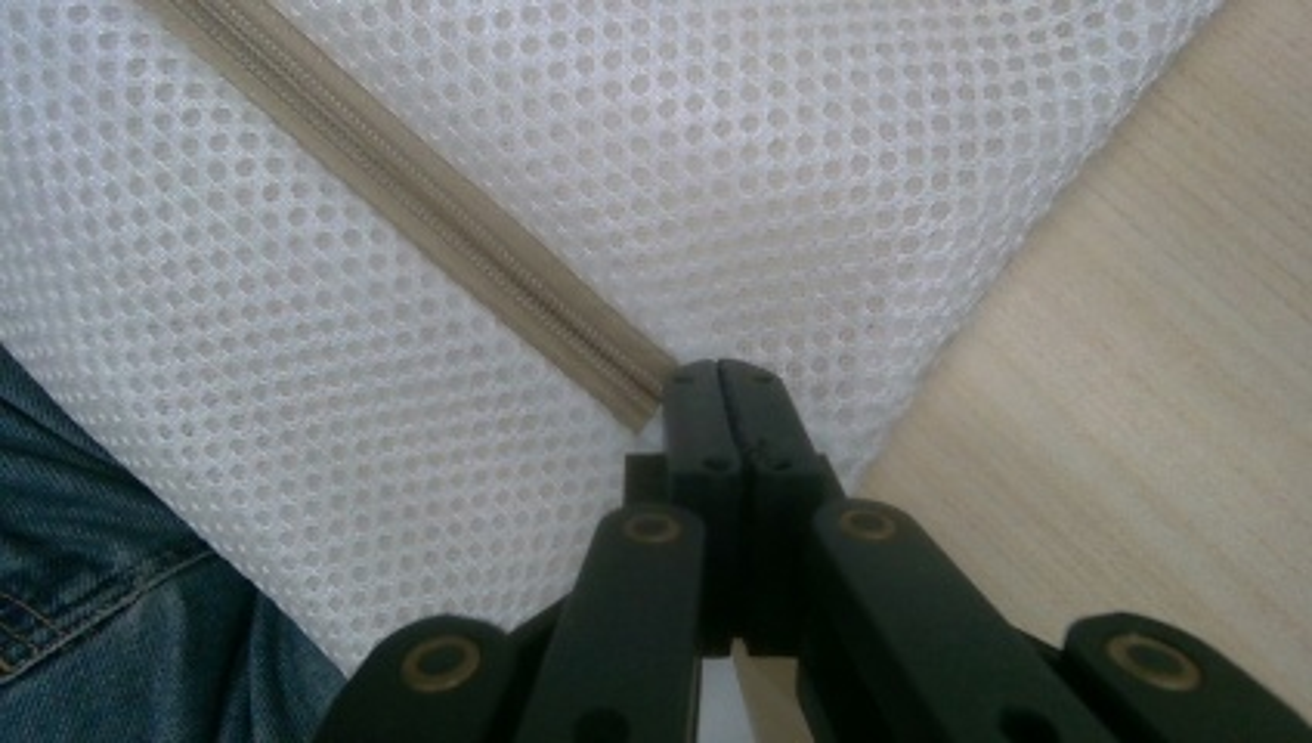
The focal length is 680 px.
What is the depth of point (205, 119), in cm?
11.4
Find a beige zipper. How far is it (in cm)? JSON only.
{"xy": [403, 193], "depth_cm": 11.2}
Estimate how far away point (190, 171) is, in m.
0.11
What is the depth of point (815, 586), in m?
0.07
